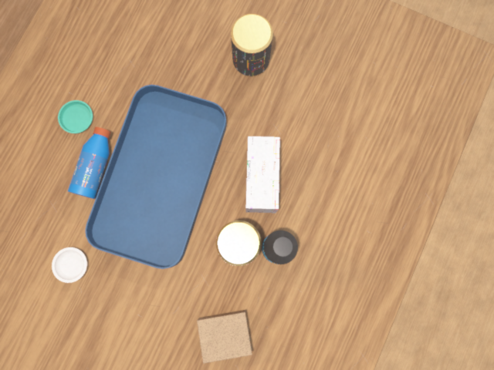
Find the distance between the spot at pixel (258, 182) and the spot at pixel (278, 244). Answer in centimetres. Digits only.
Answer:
13
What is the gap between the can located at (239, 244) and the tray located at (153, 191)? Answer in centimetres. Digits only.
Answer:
5
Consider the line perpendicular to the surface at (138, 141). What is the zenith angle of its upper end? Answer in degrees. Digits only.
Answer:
0
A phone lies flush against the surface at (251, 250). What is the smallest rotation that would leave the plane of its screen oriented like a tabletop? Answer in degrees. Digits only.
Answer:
1
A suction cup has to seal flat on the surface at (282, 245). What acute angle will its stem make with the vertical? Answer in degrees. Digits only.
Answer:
0
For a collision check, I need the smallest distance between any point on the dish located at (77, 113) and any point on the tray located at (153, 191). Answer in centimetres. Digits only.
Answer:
7
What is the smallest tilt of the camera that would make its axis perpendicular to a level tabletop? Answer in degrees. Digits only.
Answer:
9
